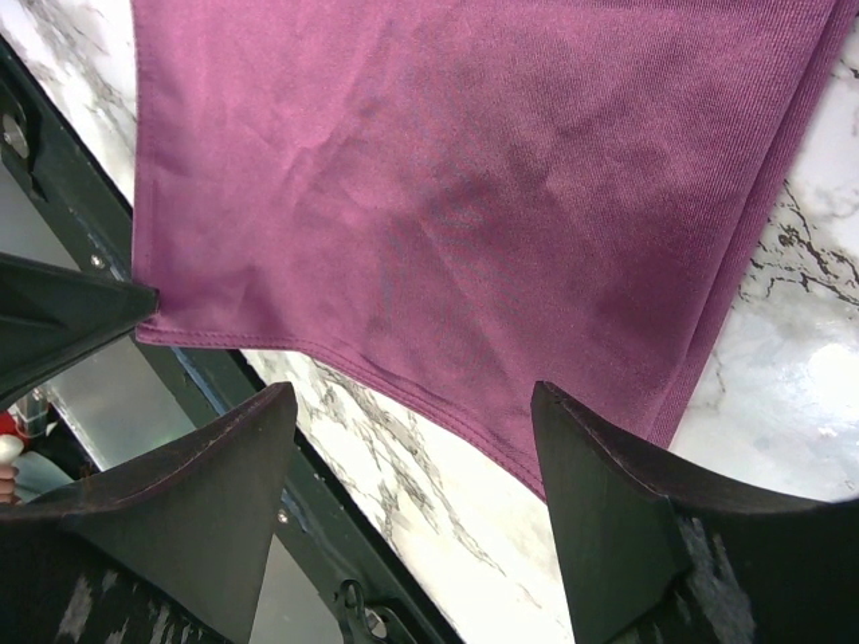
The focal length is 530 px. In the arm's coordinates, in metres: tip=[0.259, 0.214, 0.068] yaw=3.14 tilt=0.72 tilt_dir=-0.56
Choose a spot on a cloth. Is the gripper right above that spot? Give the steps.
Cloth: at (473, 200)
Going straight down, the gripper lands at: (506, 319)
Error right in the image: about -0.014 m
Error up in the image: about 0.041 m
Image right, in the arm's axes = (cos(yaw), sin(yaw)) = (cos(3.14), sin(3.14)) = (-1.000, 0.002)
Image up, in the arm's axes = (-sin(yaw), cos(yaw)) = (-0.002, -1.000)
Move = error right * image right + error up * image up = -0.014 * (-1.000, 0.002) + 0.041 * (-0.002, -1.000) = (0.014, -0.041) m
New position = tip + move = (0.259, 0.214) + (0.014, -0.041) = (0.273, 0.173) m
Length of the move = sqrt(0.014^2 + (-0.041)^2) = 0.043 m
Lined up (within 0.02 m)? 0.043 >= 0.02, so no
